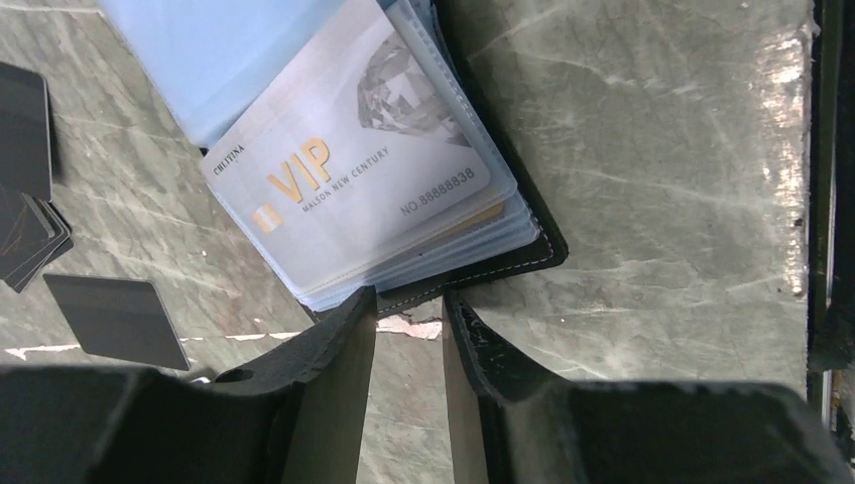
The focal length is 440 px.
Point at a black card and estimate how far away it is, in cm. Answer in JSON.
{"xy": [25, 126], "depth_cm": 18.1}
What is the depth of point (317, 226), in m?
0.13
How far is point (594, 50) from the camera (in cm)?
10.6
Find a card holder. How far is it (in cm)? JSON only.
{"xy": [541, 254], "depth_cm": 13.1}
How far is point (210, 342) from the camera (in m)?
0.21
